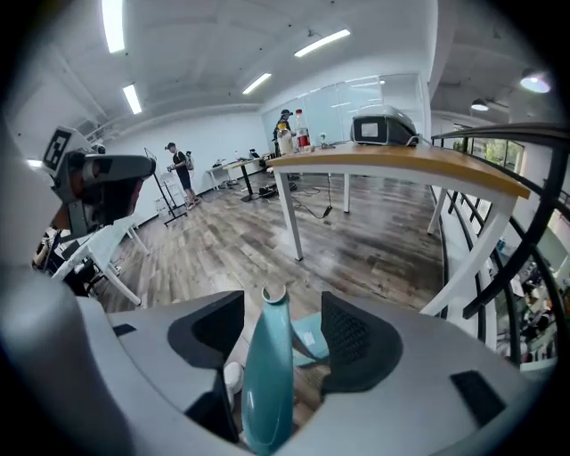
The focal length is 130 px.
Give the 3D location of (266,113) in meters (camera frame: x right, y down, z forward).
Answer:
(-0.708, -4.586, 4.491)

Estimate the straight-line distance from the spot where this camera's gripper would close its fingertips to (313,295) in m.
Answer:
0.817

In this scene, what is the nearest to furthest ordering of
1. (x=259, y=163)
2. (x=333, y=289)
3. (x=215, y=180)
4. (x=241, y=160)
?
(x=333, y=289) < (x=241, y=160) < (x=215, y=180) < (x=259, y=163)

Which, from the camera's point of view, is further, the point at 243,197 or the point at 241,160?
the point at 243,197

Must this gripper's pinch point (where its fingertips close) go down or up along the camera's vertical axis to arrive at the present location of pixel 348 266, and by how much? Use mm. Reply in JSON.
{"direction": "down", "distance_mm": 243}

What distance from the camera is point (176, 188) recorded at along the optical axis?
3645 mm

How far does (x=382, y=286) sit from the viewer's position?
0.722m

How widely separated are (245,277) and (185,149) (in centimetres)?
504.5

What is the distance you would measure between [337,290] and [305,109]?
15.855ft

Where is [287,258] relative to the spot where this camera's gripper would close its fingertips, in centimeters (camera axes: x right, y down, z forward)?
(3.2, 21.8, 101.8)

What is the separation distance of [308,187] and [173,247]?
2.617 m

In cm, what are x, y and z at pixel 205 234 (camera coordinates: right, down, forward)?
(-115.4, 11.5, 180.7)

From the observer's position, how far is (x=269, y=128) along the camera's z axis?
4788mm

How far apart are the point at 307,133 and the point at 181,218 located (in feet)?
10.993

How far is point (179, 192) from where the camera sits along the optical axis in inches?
147.03

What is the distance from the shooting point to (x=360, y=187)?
2.202 m

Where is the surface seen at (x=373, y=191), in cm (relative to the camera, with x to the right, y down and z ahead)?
(146.3, -57.3, 194.0)

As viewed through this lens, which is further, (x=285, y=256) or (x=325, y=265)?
(x=285, y=256)

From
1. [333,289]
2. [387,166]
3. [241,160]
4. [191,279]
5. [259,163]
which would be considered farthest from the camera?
[259,163]

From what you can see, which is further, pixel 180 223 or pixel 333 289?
pixel 180 223

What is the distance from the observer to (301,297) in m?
0.800

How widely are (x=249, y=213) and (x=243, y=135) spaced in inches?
173.99

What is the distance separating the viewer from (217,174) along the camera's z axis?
4599 mm

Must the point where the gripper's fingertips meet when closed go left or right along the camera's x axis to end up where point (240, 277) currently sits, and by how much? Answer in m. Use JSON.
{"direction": "left", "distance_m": 0.356}

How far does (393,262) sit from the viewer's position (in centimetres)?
84.4

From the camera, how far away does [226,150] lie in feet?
14.797

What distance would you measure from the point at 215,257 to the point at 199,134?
489.2 cm
